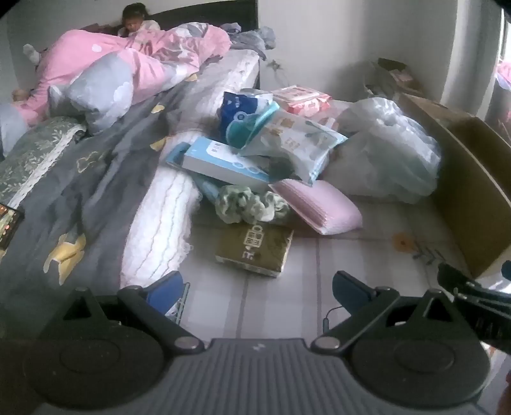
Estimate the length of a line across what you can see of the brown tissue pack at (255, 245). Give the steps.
True size ≈ 7.6 cm
Opposite edges: (219, 235), (287, 254)
Size in the image = √((287 - 219)² + (254 - 235)²) = 71 px
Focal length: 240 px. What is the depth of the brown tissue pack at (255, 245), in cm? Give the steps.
Depth = focal length · true size / size in the image = 240 · 7.6 / 71 = 25.7 cm
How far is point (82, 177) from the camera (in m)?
0.32
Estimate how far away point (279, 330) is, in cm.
21.6
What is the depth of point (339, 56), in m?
1.56
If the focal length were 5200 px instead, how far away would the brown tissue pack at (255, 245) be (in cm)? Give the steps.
Depth = focal length · true size / size in the image = 5200 · 7.6 / 71 = 556.6 cm
